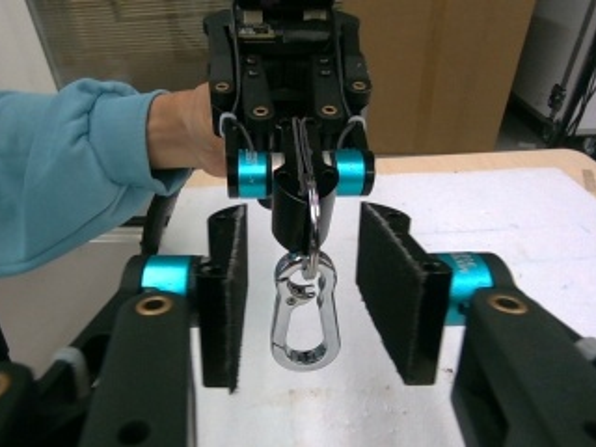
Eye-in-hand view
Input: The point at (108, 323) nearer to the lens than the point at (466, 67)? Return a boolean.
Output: true
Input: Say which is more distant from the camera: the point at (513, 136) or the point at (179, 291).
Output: point at (513, 136)
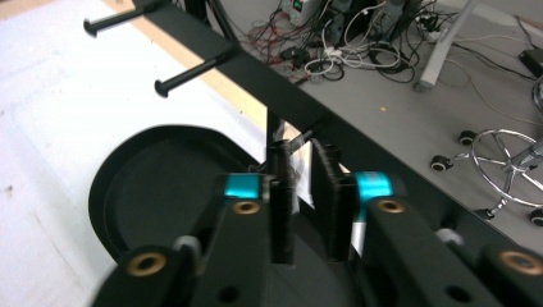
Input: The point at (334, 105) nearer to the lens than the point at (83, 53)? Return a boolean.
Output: false
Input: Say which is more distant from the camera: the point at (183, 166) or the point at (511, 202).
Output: point at (511, 202)
